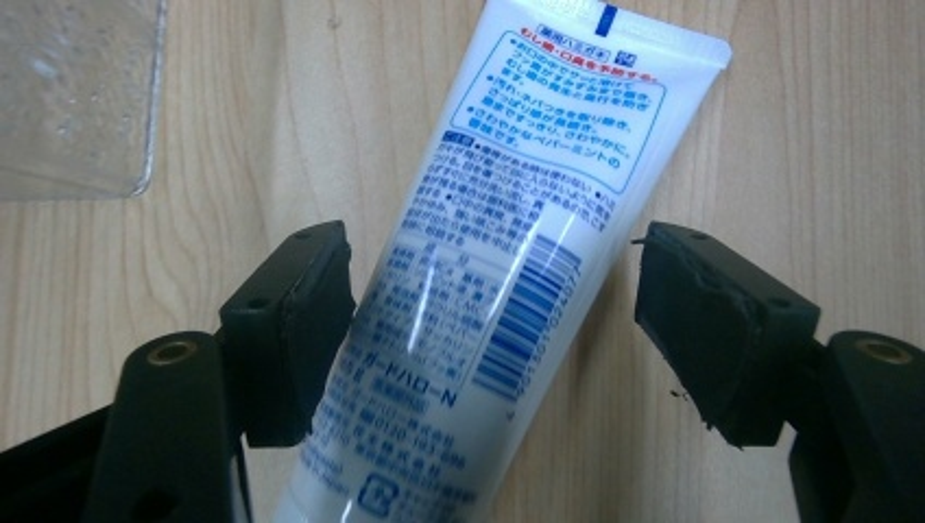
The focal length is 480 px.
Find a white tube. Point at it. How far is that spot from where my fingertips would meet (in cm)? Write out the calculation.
Where the fingertips would meet: at (504, 270), depth ≈ 11.2 cm
White tube: at (513, 251), depth ≈ 9.5 cm
Ahead = object depth − fingertip depth = 9.5 − 11.2 = -1.7 cm
Right of the fingertips ≈ 0.0 cm
Down from the fingertips ≈ -0.4 cm
Straight-line distance = √(ahead² + right² + down²) = √((-1.7)² + 0.0² + (-0.4)²) = 1.7 cm
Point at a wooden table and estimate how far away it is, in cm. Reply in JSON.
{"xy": [830, 164], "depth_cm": 11.4}
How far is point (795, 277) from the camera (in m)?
0.112
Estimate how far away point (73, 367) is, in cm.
13.7
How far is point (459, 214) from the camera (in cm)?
9.8
